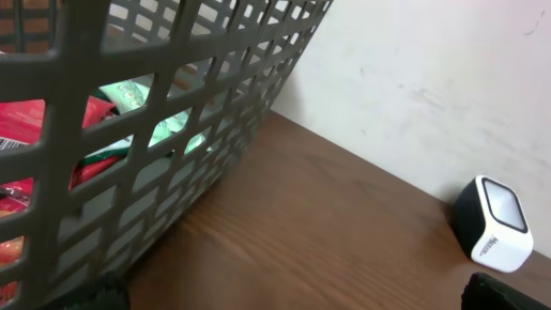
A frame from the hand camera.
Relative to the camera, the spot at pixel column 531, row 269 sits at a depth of 53.3 cm.
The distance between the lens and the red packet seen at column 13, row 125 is 24.1 cm.
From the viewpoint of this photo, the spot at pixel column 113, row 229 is 15.0 cm away.
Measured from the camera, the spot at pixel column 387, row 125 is 58.4 cm away.
